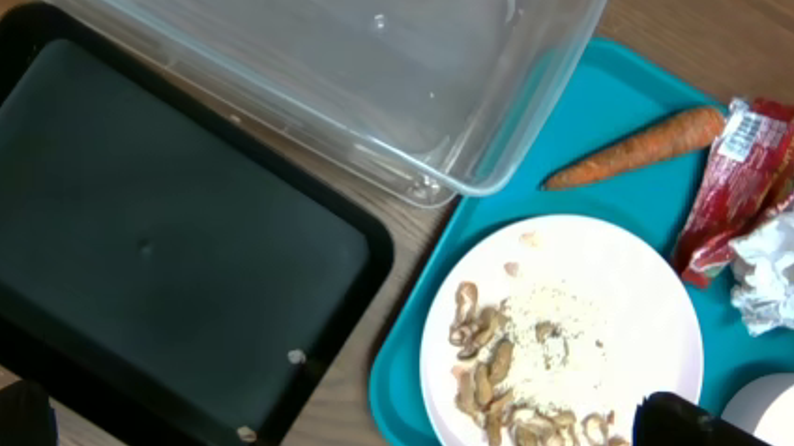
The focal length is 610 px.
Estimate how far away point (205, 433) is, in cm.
37.9
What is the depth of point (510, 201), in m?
0.407
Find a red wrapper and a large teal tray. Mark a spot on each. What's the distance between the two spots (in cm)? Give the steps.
Red wrapper: at (779, 141), depth ≈ 39.5 cm
Large teal tray: at (626, 92), depth ≈ 41.8 cm
Offset across the image ≈ 9.8 cm
Depth offset = 41.8 - 39.5 = 2.3 cm
Total distance = sqrt(offset across the image^2 + depth offset^2) = sqrt(9.8^2 + 2.3^2) = 10.1 cm
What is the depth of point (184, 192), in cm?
38.6
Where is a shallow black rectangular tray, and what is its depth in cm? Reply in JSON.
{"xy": [85, 225], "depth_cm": 38.0}
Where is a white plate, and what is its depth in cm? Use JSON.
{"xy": [588, 257], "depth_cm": 39.9}
